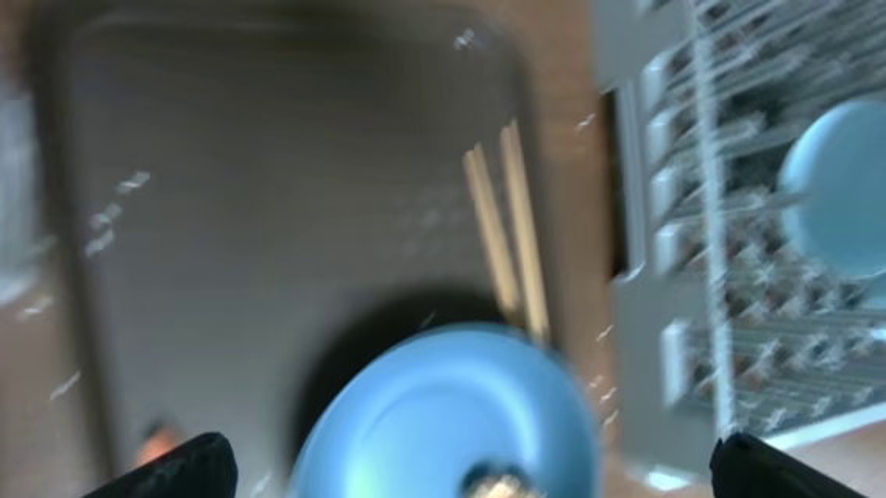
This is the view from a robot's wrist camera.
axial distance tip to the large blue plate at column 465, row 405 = 211 millimetres
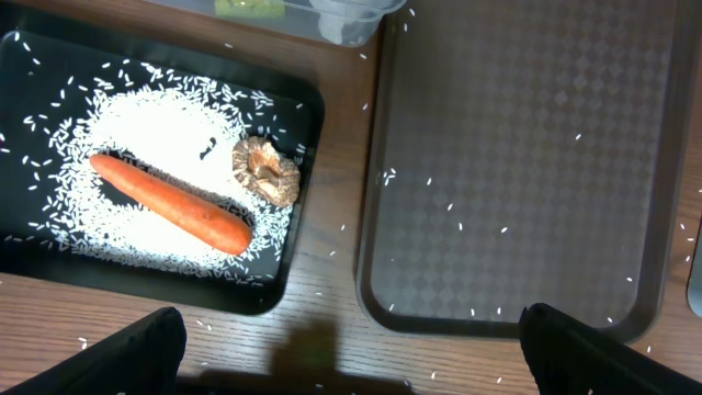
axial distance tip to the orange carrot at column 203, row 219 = 168 millimetres
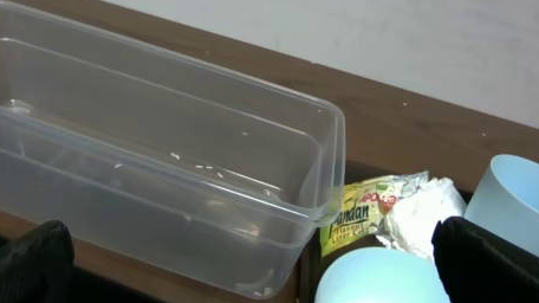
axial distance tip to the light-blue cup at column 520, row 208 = 141 millimetres
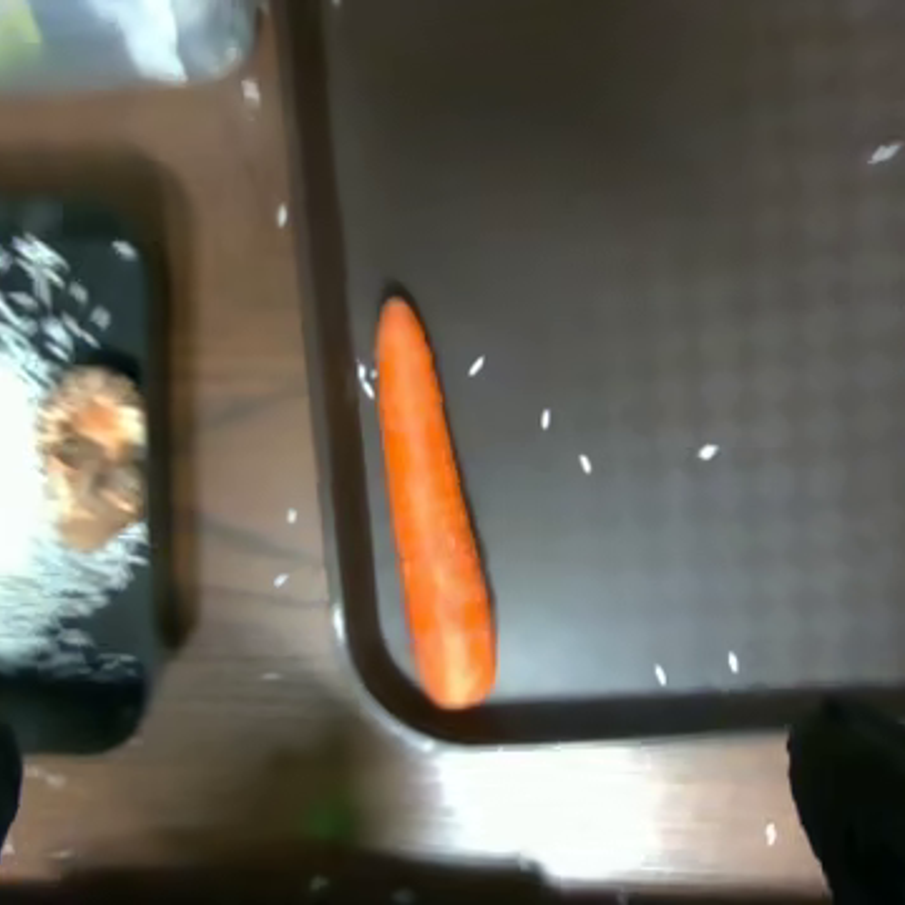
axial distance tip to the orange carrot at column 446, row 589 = 168 millimetres
